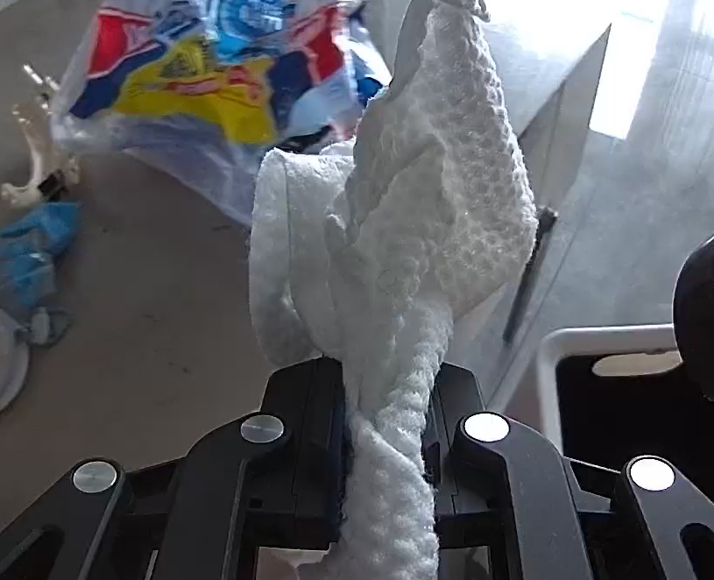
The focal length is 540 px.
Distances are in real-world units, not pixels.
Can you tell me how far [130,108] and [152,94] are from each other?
0.016m

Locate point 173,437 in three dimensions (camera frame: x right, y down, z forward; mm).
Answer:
(-73, 61, 202)

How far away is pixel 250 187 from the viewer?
0.688 feet

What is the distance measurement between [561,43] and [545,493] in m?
0.399

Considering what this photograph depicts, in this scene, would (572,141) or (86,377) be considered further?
(572,141)

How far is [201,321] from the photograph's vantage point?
0.775 ft

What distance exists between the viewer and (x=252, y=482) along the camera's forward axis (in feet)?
0.247

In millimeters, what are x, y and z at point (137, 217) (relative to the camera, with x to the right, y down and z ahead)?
(-121, -37, 278)

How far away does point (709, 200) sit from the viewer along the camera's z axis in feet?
2.644

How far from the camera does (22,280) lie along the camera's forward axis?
0.233 metres

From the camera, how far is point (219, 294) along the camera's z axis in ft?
0.803

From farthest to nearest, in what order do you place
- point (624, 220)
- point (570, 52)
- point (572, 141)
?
point (624, 220)
point (572, 141)
point (570, 52)

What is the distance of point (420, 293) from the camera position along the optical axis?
0.095 meters

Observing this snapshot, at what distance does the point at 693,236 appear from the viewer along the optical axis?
76.1cm

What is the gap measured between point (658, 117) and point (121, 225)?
1.075 m

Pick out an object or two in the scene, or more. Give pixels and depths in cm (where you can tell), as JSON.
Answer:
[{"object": "blue wrapper", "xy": [35, 254], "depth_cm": 23.4}, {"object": "crumpled white paper towel", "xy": [406, 215], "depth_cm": 9.0}, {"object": "black liner", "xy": [653, 399]}, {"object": "grey table", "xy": [188, 312], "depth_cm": 23.9}, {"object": "colourful plastic bag", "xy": [223, 65], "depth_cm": 21.1}]

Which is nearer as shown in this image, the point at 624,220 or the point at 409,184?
the point at 409,184

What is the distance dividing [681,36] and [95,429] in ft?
5.289
